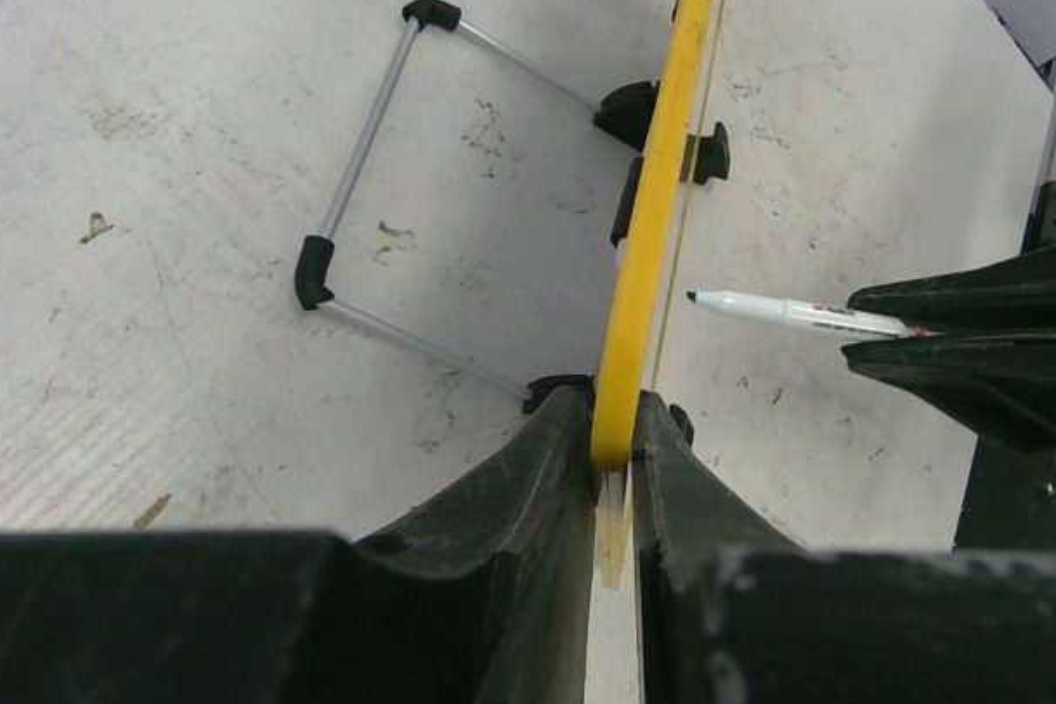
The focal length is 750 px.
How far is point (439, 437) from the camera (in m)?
0.283
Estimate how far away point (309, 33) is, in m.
0.296
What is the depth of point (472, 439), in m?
0.290
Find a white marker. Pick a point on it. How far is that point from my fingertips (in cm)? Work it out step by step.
Where the fingertips would meet: pixel (609, 405), depth ~ 14.9 cm
White marker: pixel (857, 326), depth ~ 24.1 cm
Forward = object depth - fingertip depth = 24.1 - 14.9 = 9.2 cm
Right of the fingertips ~ 7.6 cm
Down from the fingertips ~ -1.5 cm
Straight-line distance = sqrt(forward**2 + right**2 + down**2) = sqrt(9.2**2 + 7.6**2 + (-1.5)**2) = 12.0 cm
